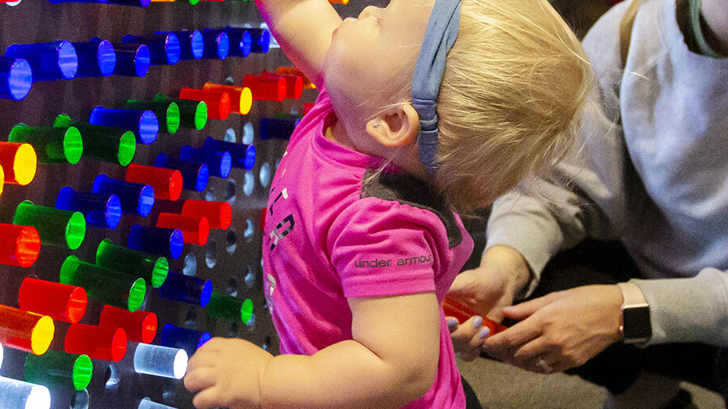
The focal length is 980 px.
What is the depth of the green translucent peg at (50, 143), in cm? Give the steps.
Opposite edges: (8, 139), (83, 142)
True size ≈ 5.6 cm
Apparent size = √((83 − 8)² + (142 − 139)²) = 75 px
Distance = focal length × true size / apparent size = 980 × 5.6 / 75 = 73.2 cm
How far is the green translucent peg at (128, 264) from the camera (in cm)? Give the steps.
Opposite edges: (96, 251), (167, 275)
True size ≈ 6.5 cm
Apparent size = √((167 − 96)² + (275 − 251)²) = 75 px
Distance = focal length × true size / apparent size = 980 × 6.5 / 75 = 84.9 cm
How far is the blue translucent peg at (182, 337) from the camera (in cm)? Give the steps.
Opposite edges: (160, 329), (208, 340)
True size ≈ 4.8 cm
Apparent size = √((208 − 160)² + (340 − 329)²) = 49 px
Distance = focal length × true size / apparent size = 980 × 4.8 / 49 = 96.0 cm
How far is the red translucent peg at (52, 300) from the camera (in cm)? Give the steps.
Opposite edges: (18, 291), (86, 308)
True size ≈ 5.2 cm
Apparent size = √((86 − 18)² + (308 − 291)²) = 70 px
Distance = focal length × true size / apparent size = 980 × 5.2 / 70 = 72.8 cm
